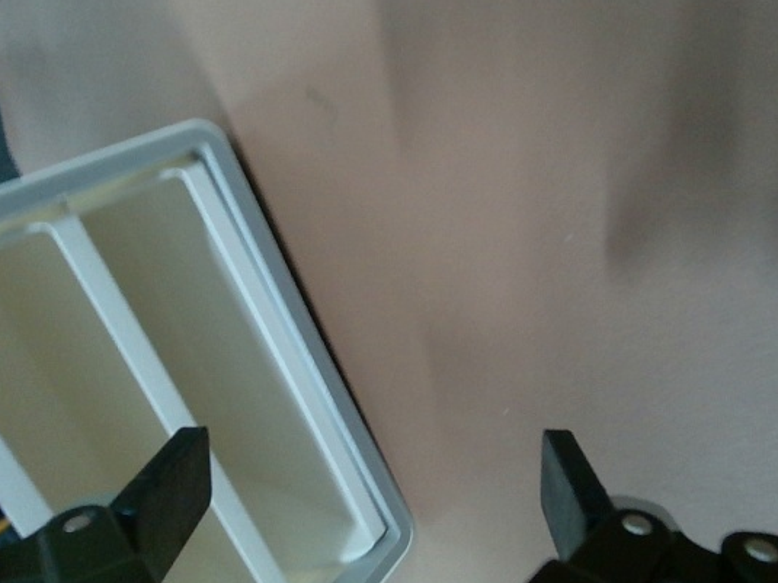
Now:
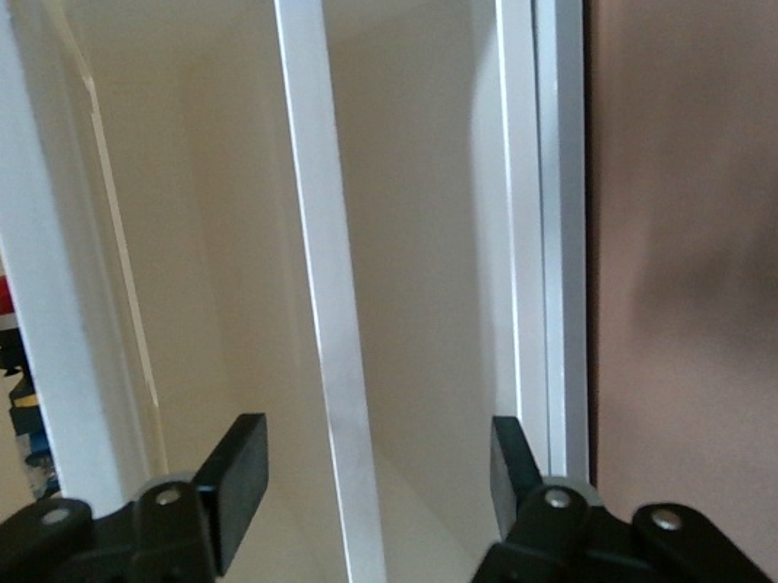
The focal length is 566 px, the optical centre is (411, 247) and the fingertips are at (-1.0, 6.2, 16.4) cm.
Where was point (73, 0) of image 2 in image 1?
out of view
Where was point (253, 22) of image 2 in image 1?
[49, 257]
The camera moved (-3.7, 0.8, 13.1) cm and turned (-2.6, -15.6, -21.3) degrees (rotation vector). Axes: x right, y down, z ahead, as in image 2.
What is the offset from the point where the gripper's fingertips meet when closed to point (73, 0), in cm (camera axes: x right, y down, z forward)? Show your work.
In image 1: out of view, so can't triangulate
Estimated depth ≈ 15.7 cm
Right of the camera = (x - centre x) × depth / focal length = (73 - 411) × 15.7 / 566 = -9.4 cm
Down from the camera = (y - centre y) × depth / focal length = (0 - 247) × 15.7 / 566 = -6.9 cm
Offset = (right, down, depth) - fingertips = (-9.4, -6.9, 15.7) - (-1.0, 6.2, 16.4) = (-8.4, -13.1, -0.7) cm
Between the fingers? no
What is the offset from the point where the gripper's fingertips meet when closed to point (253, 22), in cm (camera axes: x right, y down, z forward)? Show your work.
In image 1: (49, 257)
Lens distortion: small
Without the rotation = (49, 257) rotated by (2.6, 15.6, 21.3) degrees = (256, 141)
Disparity in y = 141 - 22 = 119 px
Pixels from centre = 141 - 247 = -106 px
Depth = (focal length × move down - pixels from centre × move ahead) / disparity = (566 × 0.8 - (-106) × 13.1) / 119 = (452.8 - (-1388.6)) / 119 = 1841.4 / 119 = 15.5 cm
Right of the camera = (x - centre x) × depth / focal length = (253 - 411) × 15.5 / 566 = -4.3 cm
Down from the camera = (y - centre y) × depth / focal length = (22 - 247) × 15.5 / 566 = -6.2 cm
Offset = (right, down, depth) - fingertips = (-4.3, -6.2, 15.5) - (-1.0, 6.2, 16.4) = (-3.3, -12.4, -0.9) cm
Between the fingers? no
